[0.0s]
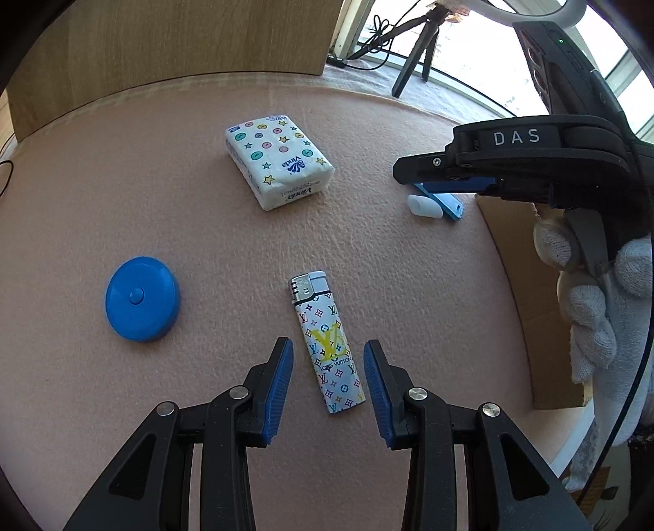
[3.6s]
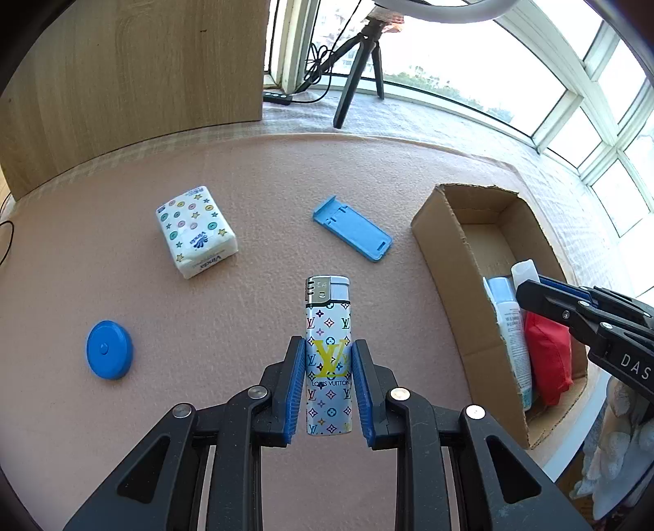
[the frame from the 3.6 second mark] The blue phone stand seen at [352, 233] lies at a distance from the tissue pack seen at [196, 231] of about 5.5 inches.
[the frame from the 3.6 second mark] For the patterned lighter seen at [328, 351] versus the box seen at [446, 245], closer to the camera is the patterned lighter.
